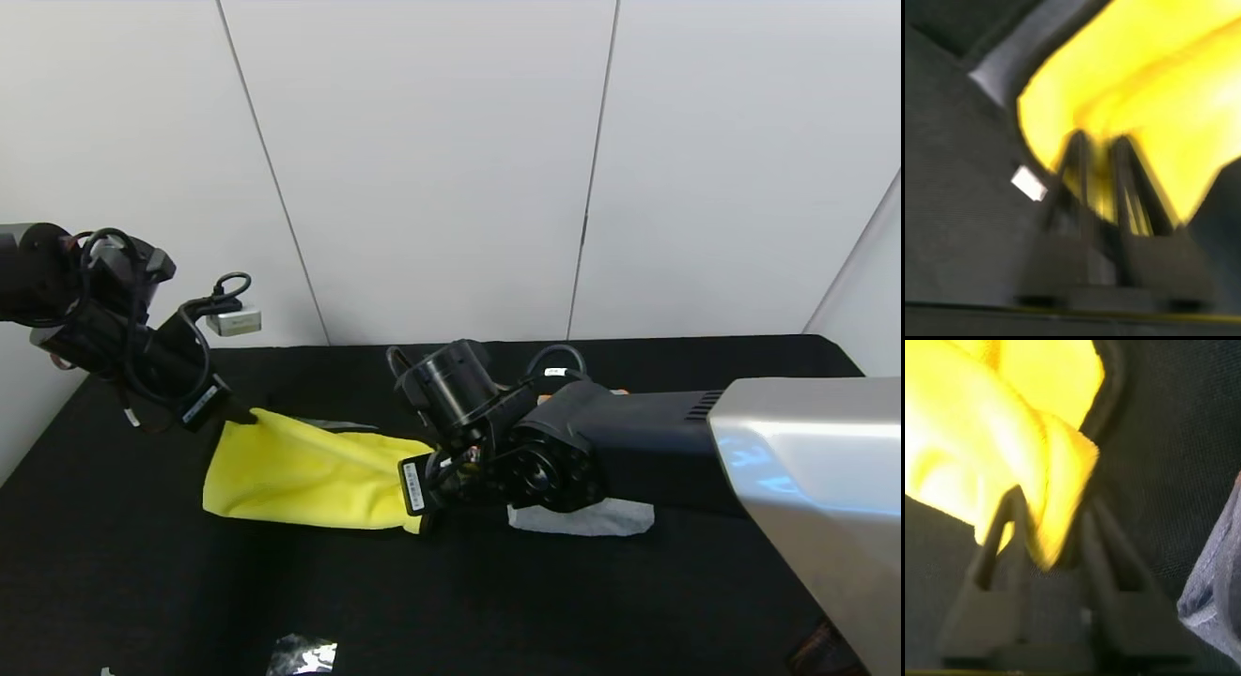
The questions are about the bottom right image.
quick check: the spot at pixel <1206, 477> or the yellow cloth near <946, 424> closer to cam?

yellow cloth near <946, 424>

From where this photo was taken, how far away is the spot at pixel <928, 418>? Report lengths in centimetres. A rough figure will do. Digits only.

15

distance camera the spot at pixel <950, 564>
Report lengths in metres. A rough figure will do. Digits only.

0.18

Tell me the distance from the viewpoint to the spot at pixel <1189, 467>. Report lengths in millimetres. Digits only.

171

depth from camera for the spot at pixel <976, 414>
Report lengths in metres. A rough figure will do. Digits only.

0.14

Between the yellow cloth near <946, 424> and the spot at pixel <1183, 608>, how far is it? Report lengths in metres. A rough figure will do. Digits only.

0.16

